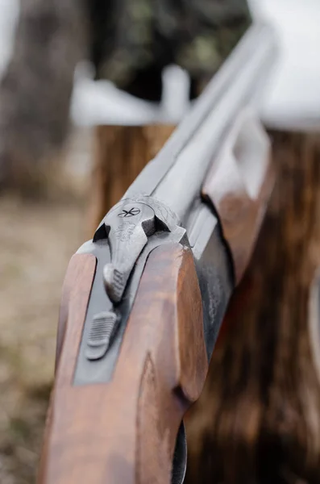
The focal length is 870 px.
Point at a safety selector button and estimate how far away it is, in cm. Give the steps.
Location: (101, 334)
Endpoints: (91, 359), (110, 311)
Size in the image = sqrt((110 - 91)**2 + (359 - 311)**2) = 52 px
Real size ~ 1.8 cm
Depth = focal length * real size / size in the image = 870 * 1.8 / 52 = 30.1 cm
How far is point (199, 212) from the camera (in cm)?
41.3
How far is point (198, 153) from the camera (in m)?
0.45
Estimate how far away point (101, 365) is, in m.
0.30
